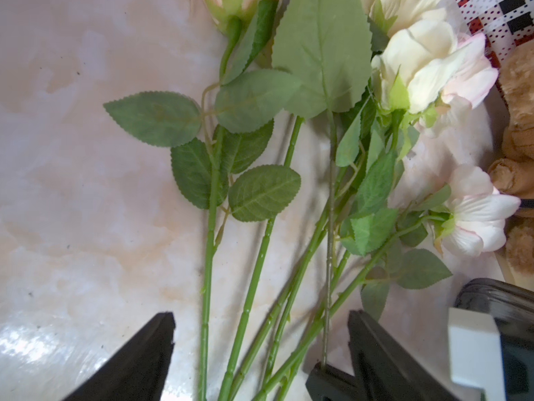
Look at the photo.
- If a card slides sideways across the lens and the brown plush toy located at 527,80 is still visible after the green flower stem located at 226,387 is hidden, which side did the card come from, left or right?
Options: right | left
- left
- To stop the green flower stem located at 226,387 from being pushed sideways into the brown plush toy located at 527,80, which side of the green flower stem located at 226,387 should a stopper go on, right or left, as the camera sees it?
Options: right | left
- right
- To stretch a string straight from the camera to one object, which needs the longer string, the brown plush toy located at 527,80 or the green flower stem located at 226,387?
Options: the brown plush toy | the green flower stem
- the brown plush toy
